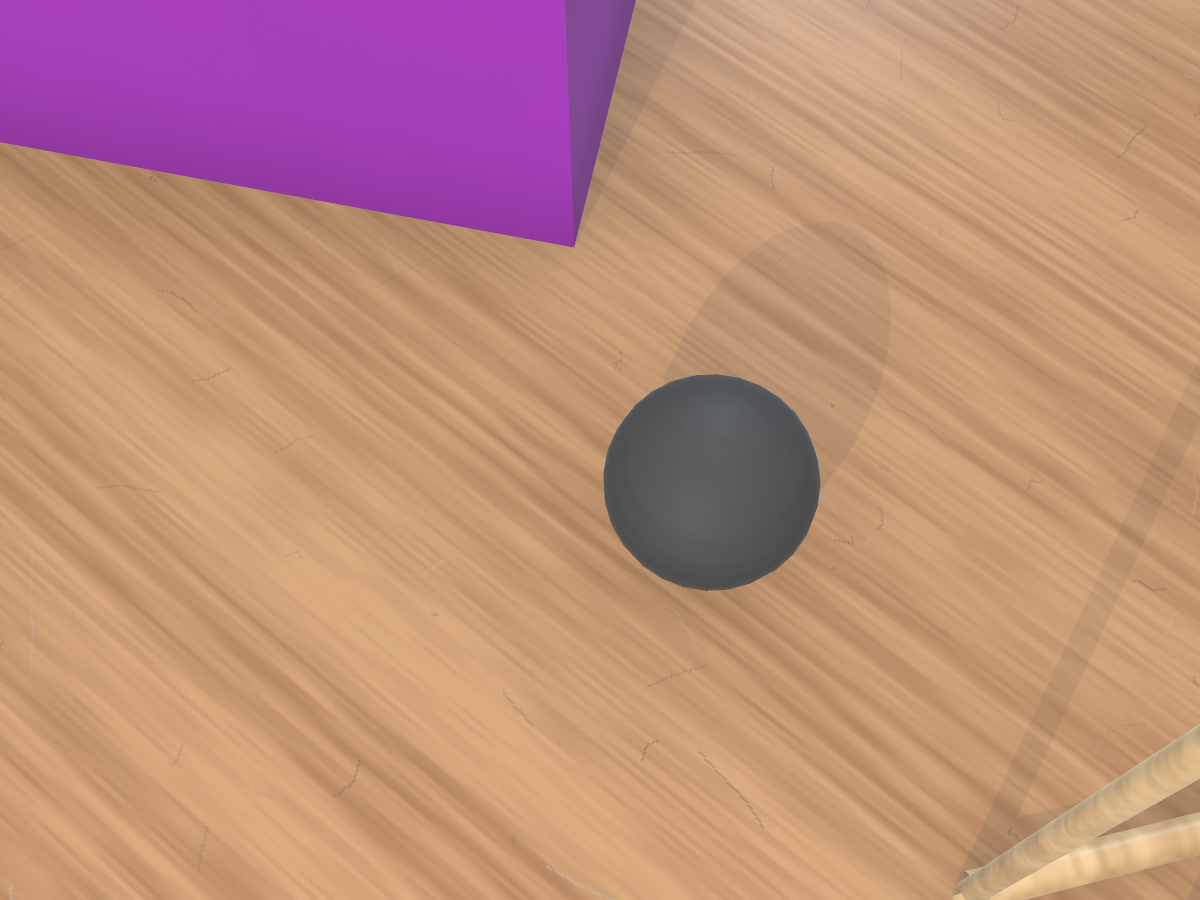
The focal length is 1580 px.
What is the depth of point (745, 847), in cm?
28.6
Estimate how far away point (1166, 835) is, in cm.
27.9
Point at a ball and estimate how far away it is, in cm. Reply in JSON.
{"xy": [711, 482], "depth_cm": 27.2}
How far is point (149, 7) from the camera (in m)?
0.287
